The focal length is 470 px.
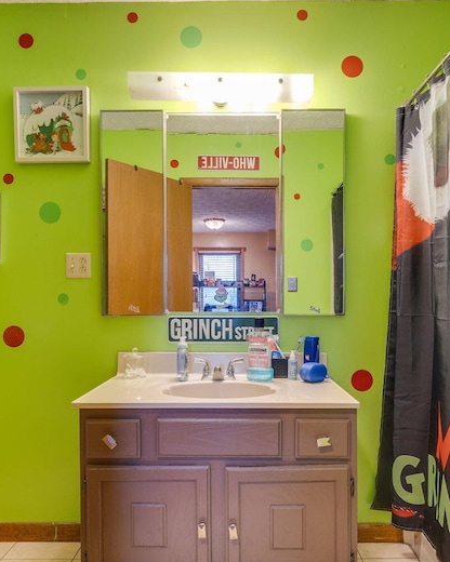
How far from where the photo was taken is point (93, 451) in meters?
1.59

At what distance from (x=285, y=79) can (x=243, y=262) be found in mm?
778

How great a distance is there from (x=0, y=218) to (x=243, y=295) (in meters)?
1.13

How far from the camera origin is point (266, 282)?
6.82ft

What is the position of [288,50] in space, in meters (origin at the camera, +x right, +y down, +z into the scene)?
(0.28, -1.00, 2.13)

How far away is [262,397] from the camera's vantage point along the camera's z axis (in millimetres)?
1663

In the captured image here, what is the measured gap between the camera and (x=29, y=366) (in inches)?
83.9

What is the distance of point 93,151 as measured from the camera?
2.15 m

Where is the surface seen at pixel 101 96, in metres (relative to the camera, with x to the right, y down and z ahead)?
(-0.54, -0.80, 2.15)

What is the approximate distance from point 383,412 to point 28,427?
5.16ft

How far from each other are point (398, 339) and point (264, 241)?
0.69m

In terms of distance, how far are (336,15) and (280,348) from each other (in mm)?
1471

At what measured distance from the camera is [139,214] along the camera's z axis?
2.11 meters

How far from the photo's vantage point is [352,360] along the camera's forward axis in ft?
6.85

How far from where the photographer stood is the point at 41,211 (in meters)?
2.14

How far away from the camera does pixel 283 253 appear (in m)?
2.08

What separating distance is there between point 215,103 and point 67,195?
76 centimetres

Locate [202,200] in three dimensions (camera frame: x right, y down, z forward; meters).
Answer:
(-0.09, -0.34, 2.05)
